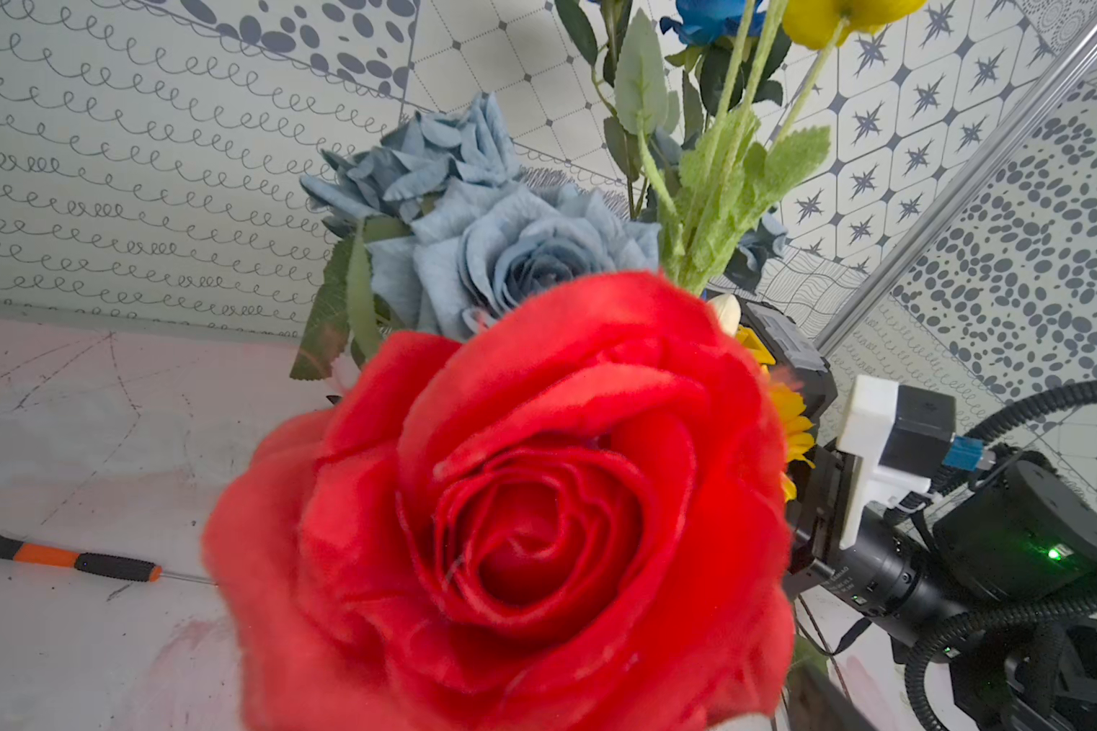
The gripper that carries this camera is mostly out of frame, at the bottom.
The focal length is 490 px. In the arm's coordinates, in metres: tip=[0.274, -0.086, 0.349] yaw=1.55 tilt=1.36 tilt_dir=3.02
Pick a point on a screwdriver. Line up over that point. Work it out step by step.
Screwdriver: at (94, 565)
Spot straight below the gripper: below the picture
Error right in the picture ≈ -0.245 m
Error up in the picture ≈ 0.156 m
Picture right, in the arm's axes = (cos(yaw), sin(yaw)) = (cos(1.55), sin(1.55)) = (0.021, 1.000)
Picture up, in the arm's axes = (-sin(yaw), cos(yaw)) = (-1.000, 0.021)
Move = error right × picture right + error up × picture up = -0.245 × (0.021, 1.000) + 0.156 × (-1.000, 0.021) = (-0.161, -0.242) m
New position = tip + move = (0.274, -0.086) + (-0.161, -0.242) = (0.113, -0.328) m
Length of the move = √((-0.161)² + (-0.242)²) = 0.291 m
Already lined up (within 0.02 m)? 0.291 ≥ 0.02, so no
